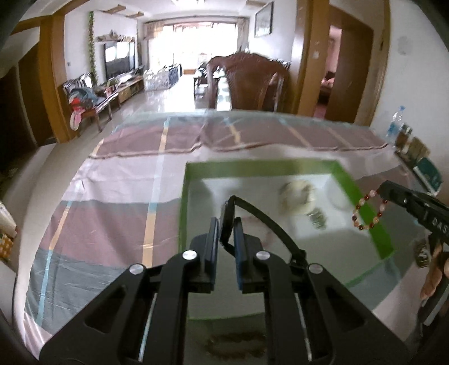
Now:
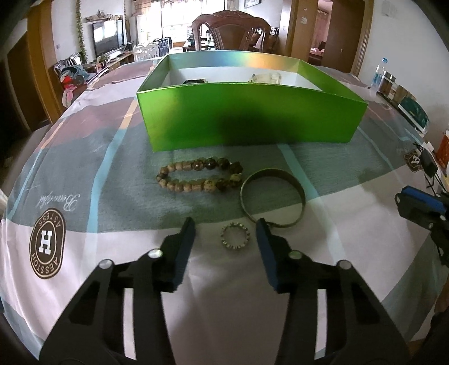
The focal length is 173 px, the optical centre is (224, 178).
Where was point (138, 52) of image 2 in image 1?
[148, 78]
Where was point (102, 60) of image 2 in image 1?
[112, 84]
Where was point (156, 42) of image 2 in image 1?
[167, 69]
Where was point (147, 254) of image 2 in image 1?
on the gripper
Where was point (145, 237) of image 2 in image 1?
out of view
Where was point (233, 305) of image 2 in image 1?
out of view
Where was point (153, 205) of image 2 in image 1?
out of view
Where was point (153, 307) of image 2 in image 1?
on the gripper
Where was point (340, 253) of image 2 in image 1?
out of view
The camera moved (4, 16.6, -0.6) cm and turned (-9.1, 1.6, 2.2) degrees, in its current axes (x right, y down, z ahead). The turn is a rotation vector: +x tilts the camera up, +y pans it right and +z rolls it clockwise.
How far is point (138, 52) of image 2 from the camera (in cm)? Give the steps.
Same point in image 1: (148, 78)
Lens distortion: too large to triangulate
Depth by eye: about 318.0 cm
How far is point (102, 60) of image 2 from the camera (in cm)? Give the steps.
Same point in image 1: (112, 84)
Lens distortion: too large to triangulate
Depth by eye: about 216.6 cm
